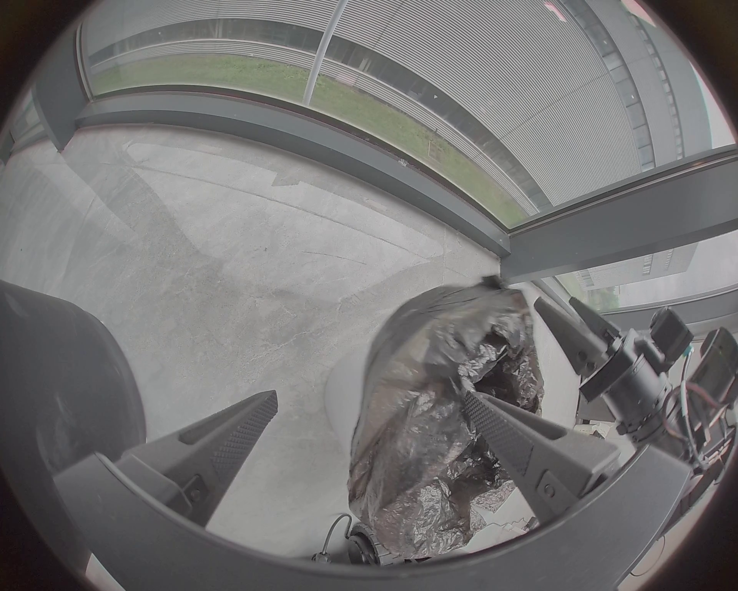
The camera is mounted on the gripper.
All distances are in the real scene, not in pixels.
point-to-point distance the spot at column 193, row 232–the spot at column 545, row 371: 127.1 cm
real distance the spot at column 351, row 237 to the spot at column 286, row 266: 13.5 cm
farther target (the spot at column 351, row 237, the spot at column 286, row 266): The spot at column 351, row 237
